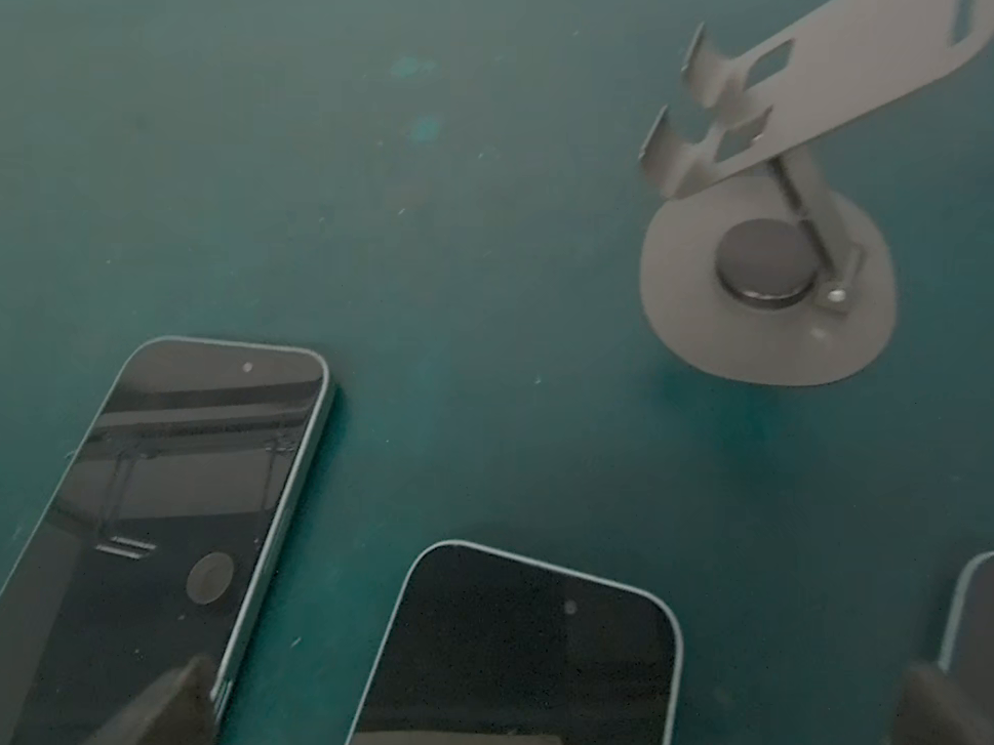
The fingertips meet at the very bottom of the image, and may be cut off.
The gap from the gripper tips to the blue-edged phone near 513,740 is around 3 inches.
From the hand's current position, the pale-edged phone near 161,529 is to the left.
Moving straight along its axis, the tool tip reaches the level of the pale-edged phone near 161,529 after 4 inches.
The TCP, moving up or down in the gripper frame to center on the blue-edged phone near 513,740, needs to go 3 inches down.
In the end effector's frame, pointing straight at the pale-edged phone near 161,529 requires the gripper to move down.
